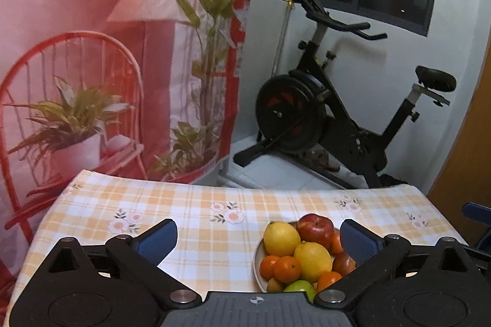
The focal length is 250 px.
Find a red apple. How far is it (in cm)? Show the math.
Pixel: (314, 228)
Opposite edges: (297, 222), (333, 236)
Size in the image = √((333 − 297)² + (236 − 222)²) = 39 px
True size ≈ 6.2 cm
Depth = focal length × true size / size in the image = 250 × 6.2 / 39 = 39.7 cm
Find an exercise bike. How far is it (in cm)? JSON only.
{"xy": [293, 121], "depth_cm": 141.7}
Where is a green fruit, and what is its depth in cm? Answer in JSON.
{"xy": [295, 286], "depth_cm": 30.3}
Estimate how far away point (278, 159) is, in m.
1.596
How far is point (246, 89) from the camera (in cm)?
153.1
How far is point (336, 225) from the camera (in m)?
0.474
